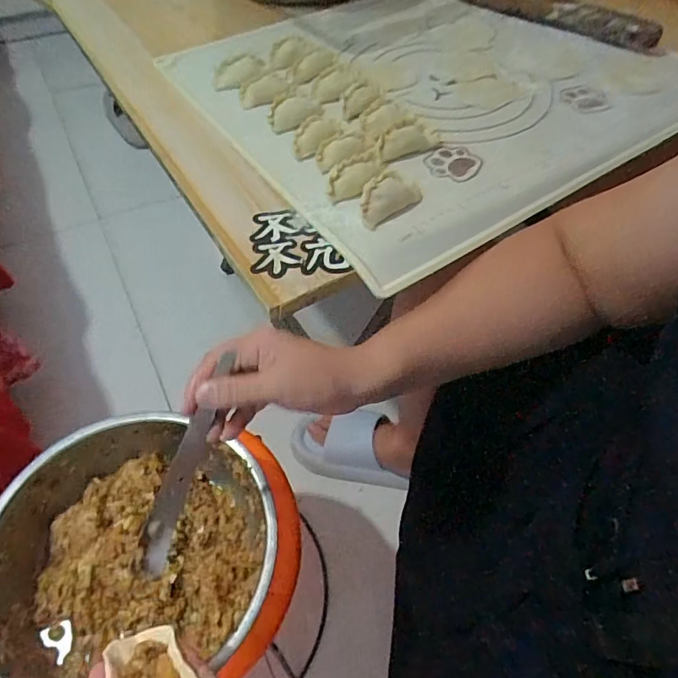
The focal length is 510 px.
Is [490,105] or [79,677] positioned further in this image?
[490,105]

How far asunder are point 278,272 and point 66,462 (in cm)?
26.9

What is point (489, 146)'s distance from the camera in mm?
462

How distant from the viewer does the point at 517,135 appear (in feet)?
1.567

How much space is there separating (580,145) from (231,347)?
0.373 meters

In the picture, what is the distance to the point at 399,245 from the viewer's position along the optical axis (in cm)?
38.8

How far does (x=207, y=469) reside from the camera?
0.484 meters

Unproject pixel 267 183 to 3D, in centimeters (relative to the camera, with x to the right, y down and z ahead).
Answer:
(-6.1, -13.2, 43.0)

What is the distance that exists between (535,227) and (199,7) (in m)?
0.523

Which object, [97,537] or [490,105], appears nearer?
[97,537]

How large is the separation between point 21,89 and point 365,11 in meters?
1.284

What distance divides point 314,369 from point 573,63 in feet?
1.527

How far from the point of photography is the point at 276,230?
39.7cm

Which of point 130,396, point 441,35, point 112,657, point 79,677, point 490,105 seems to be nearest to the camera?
point 112,657

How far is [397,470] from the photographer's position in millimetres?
783

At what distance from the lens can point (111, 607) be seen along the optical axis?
1.373 ft

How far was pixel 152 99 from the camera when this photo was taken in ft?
1.587

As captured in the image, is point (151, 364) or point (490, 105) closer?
point (490, 105)

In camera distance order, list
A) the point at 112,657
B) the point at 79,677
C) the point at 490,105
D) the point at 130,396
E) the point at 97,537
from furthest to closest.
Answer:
the point at 130,396 > the point at 490,105 > the point at 97,537 > the point at 79,677 > the point at 112,657

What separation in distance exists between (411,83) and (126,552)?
51.9 centimetres

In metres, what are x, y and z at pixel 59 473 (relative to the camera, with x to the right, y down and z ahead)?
(-0.254, 0.122, 0.459)

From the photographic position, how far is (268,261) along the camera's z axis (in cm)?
38.1

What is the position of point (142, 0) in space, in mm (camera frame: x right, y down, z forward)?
(-262, -451, 673)
